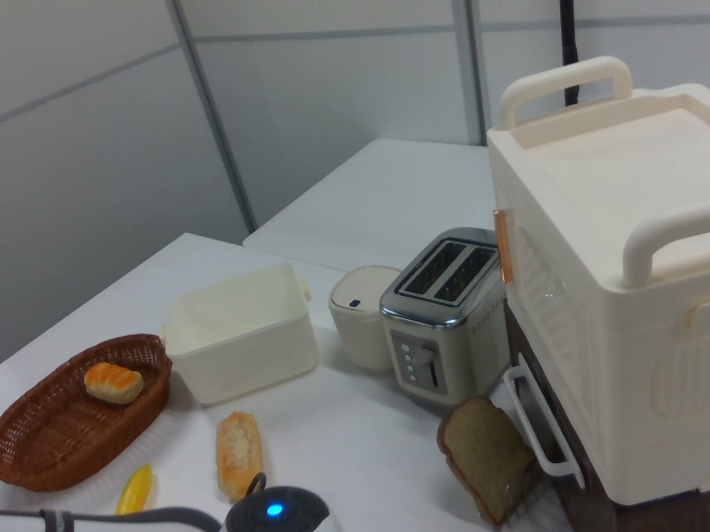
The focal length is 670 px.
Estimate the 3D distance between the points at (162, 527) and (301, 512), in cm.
13.8
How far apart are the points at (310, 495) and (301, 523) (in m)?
0.034
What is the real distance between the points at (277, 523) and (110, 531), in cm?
15.4
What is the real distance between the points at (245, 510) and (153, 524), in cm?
10.9
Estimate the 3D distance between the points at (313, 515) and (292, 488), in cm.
3.8
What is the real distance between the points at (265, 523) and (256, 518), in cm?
1.0
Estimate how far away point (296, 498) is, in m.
0.485
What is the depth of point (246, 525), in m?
0.460
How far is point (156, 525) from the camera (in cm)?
53.6
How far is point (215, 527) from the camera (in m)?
0.566
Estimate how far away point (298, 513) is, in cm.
46.8
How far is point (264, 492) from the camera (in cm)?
49.6
